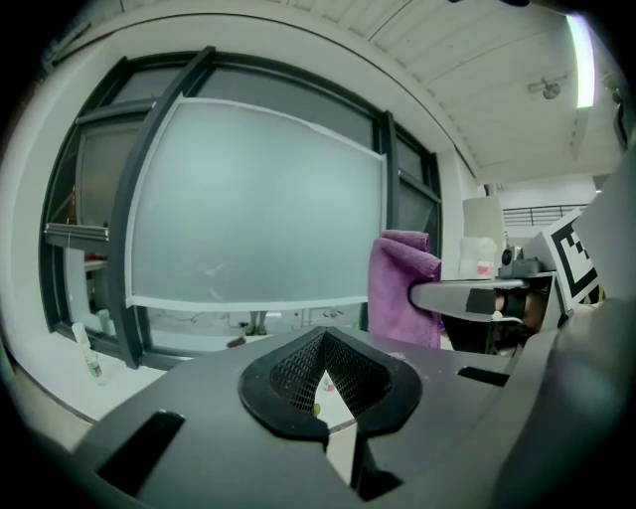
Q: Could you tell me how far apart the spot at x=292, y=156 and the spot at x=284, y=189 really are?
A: 23.2 cm
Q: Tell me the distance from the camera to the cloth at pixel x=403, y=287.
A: 12.7 cm
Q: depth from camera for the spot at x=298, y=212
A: 86.3 cm
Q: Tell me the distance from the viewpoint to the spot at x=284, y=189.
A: 82.1 cm
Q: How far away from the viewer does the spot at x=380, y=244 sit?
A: 14.6 cm
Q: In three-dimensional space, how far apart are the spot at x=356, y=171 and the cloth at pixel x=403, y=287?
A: 114.0 cm
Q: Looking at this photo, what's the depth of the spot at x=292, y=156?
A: 82.9 cm
